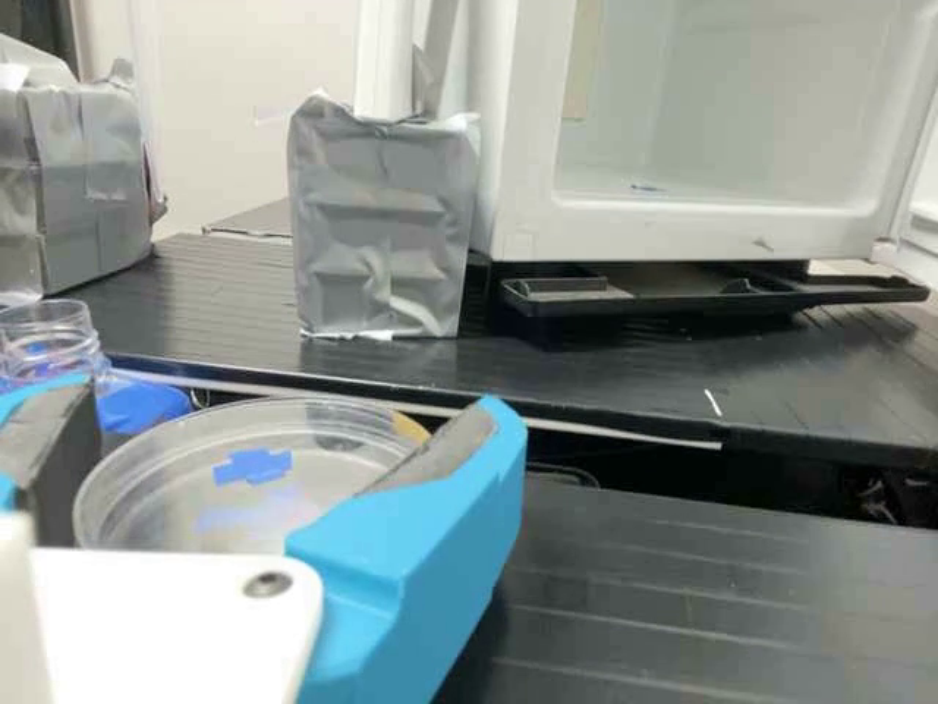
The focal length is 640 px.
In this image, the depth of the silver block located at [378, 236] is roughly 33.4 centimeters.
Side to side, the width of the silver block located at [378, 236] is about 9.2 centimeters.
